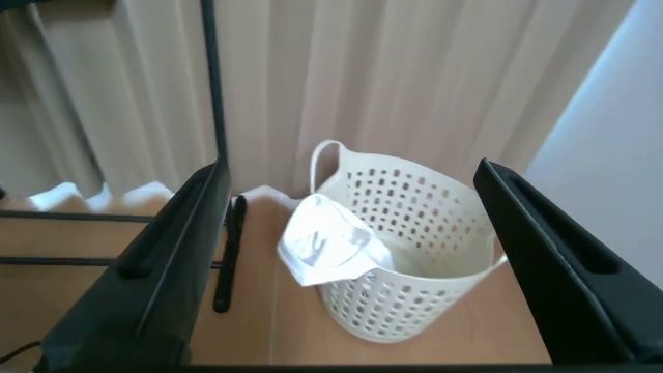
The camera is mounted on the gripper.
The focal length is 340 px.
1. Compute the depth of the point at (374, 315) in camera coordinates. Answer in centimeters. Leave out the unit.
75
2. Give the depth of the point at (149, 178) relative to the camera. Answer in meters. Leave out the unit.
1.15
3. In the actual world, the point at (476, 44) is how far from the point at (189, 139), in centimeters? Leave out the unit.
88
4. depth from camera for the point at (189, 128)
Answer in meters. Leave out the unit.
1.03
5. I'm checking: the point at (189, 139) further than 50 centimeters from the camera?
Yes.
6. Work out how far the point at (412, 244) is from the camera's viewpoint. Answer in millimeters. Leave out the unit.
1035
